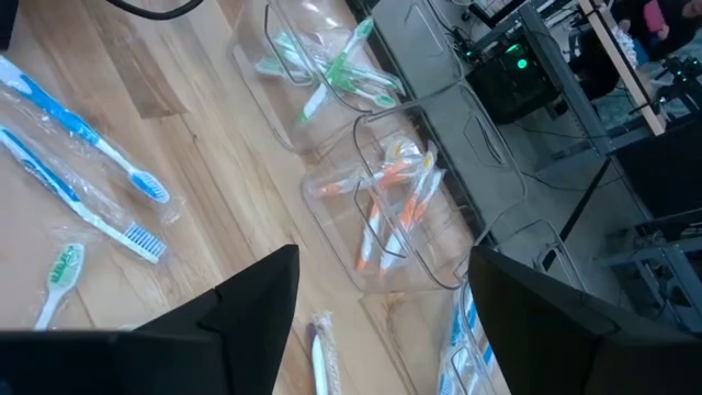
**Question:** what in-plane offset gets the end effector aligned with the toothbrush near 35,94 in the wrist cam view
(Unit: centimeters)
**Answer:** left by 23.7 / up by 3.6

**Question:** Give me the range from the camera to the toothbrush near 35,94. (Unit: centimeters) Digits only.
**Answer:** 25.4

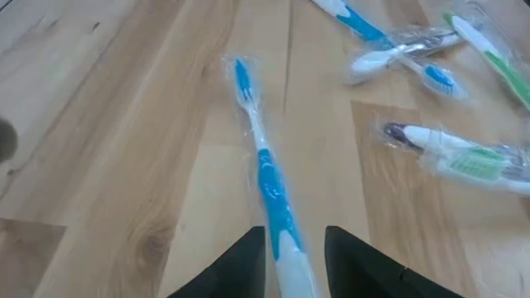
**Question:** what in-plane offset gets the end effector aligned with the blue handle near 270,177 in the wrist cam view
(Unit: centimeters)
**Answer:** left by 1.1 / up by 0.4

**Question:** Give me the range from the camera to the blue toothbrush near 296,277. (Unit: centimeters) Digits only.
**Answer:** 12.7

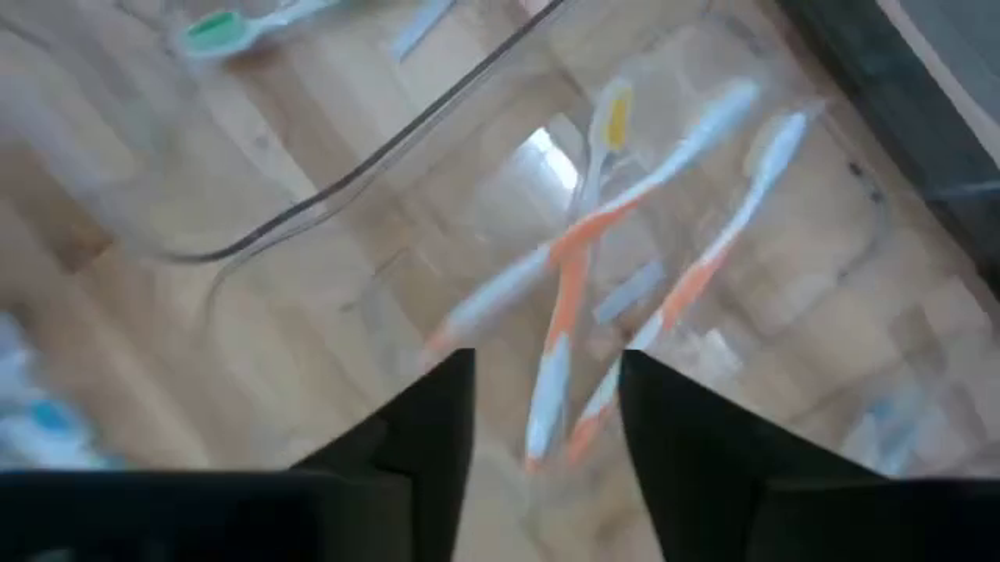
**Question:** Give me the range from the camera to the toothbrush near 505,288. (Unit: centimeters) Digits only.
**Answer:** 24.5

